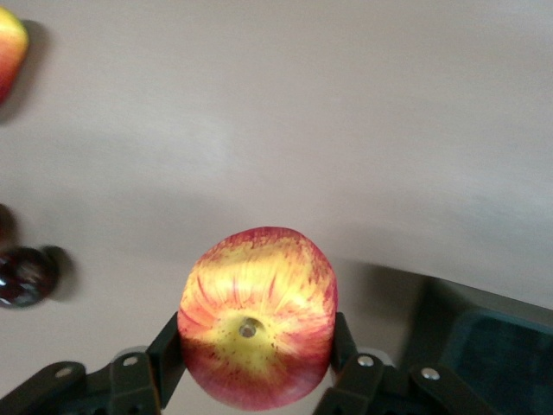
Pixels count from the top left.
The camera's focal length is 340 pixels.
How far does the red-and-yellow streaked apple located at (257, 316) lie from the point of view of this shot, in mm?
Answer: 126mm.
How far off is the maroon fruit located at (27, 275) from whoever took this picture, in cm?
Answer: Its depth is about 31.3cm.
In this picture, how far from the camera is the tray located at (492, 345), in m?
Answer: Somewhere near 0.306m.
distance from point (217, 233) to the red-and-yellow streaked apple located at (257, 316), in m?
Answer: That's roughly 0.212m.
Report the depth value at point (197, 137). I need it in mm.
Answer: That's 323mm.
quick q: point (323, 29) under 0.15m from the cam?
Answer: No.
